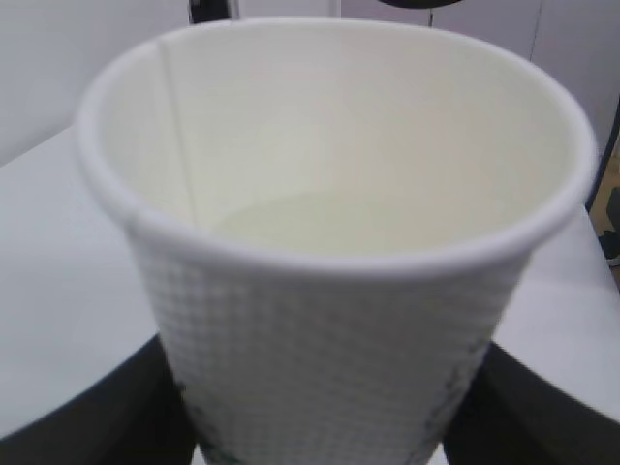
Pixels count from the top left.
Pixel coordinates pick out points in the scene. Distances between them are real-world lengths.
Operator: So how far is point 310,362 from point 341,93?
Robot: Roughly 74 mm in a straight line.
Operator: Between point 12,283 and point 359,207, how far is it?
Robot: It's about 326 mm.
Operator: Point 12,283 — depth?
Robot: Around 354 mm.
Operator: Is point 359,207 further away from the camera than point 540,20?
Robot: nope
